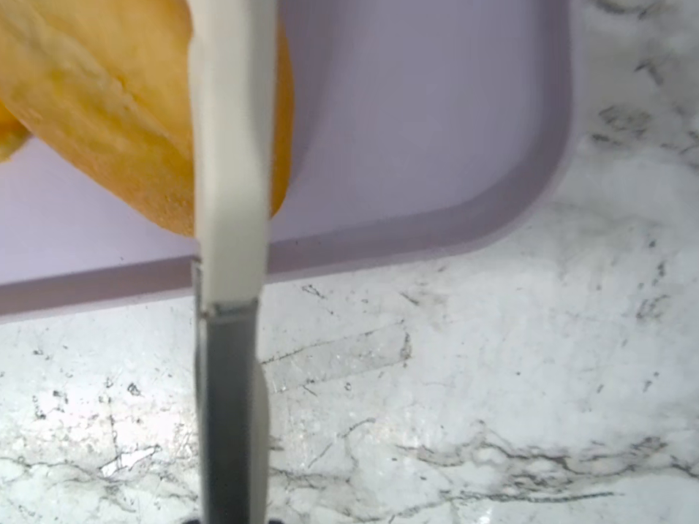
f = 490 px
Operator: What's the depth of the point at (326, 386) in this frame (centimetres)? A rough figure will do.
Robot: Approx. 17 cm.
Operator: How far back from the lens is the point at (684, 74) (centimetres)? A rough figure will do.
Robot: Approx. 16 cm.
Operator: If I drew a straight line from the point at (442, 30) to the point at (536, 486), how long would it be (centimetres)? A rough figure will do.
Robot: Approx. 14 cm.
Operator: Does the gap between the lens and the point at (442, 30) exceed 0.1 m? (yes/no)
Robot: Yes.
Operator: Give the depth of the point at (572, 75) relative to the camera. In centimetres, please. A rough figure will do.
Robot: Approx. 15 cm.
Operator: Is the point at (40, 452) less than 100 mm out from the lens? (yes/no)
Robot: No.
